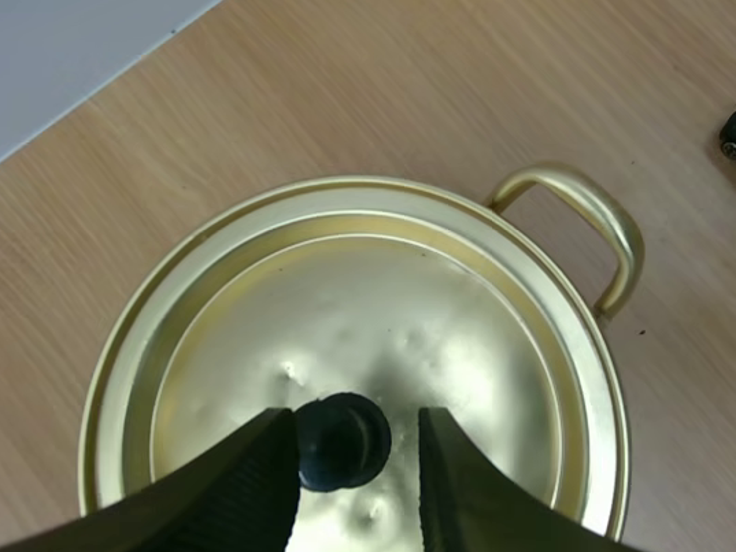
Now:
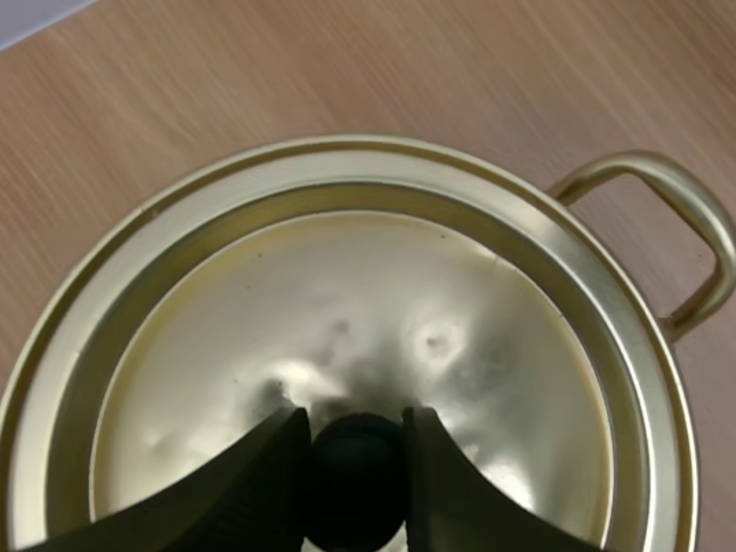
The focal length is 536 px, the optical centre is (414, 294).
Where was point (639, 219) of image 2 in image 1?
hidden
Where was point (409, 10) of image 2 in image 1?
[382, 44]
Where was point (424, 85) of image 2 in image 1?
[398, 111]
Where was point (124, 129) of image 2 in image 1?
[149, 179]
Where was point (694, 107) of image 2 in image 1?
[656, 101]
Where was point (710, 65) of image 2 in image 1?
[671, 58]
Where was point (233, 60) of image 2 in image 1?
[234, 109]
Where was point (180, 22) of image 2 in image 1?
[188, 82]
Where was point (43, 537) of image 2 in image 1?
[88, 511]
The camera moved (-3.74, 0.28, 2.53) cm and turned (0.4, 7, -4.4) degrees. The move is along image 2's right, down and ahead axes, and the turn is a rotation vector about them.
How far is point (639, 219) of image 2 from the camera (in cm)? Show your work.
Match in image 1: hidden, so can't triangulate
Estimated depth ≈ 23.2 cm
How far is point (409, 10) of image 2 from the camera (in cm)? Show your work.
Match in image 1: (382, 44)
Lens distortion: small
Corrected for the turn = (382, 44) rotated by (-0.4, -7, 4.4) degrees = (335, 41)
Shift in x = 335 - 409 = -74 px
Pixels from centre = 335 - 414 = -79 px
Depth = (focal length · move right - pixels from centre · move ahead) / shift = (536 · (-3.74) - (-79) · 2.53) / (-74) = (-2004.64 - (-199.87)) / (-74) = -1804.77 / (-74) = 24.4 cm
